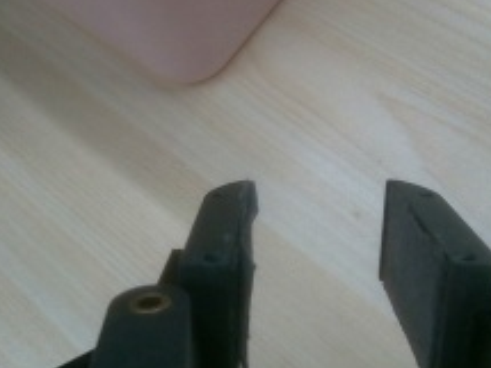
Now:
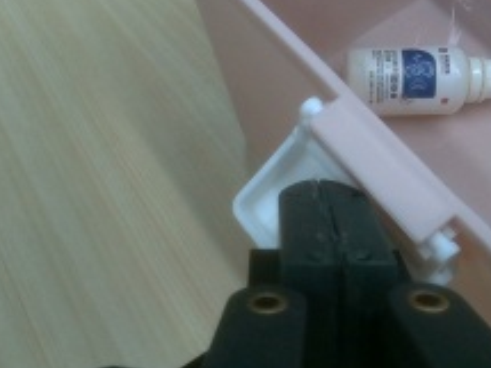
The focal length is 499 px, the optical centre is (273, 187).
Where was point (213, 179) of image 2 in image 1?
out of view
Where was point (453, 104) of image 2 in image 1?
out of view
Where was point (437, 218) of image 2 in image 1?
moved
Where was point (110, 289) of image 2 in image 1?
out of view
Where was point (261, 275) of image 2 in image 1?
on the gripper
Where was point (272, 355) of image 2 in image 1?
on the gripper
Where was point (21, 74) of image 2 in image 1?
out of view
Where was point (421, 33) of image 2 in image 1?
out of view
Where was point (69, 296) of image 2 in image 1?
out of view
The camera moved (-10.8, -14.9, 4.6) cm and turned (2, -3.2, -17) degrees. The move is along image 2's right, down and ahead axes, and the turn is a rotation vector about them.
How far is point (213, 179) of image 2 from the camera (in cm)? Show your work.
Same point in image 1: out of view, so can't triangulate
Depth ≈ 23.6 cm
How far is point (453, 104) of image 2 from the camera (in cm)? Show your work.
Same point in image 1: out of view, so can't triangulate
Depth ≈ 21.7 cm
